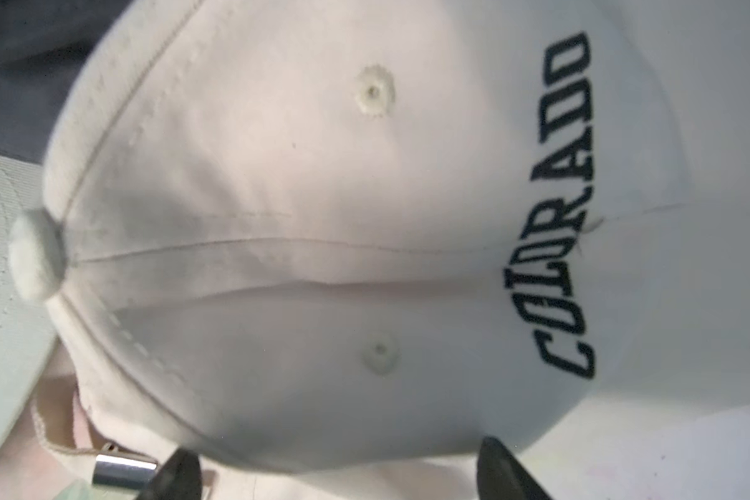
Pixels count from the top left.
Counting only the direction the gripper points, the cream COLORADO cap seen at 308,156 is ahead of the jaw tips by 0.030m.
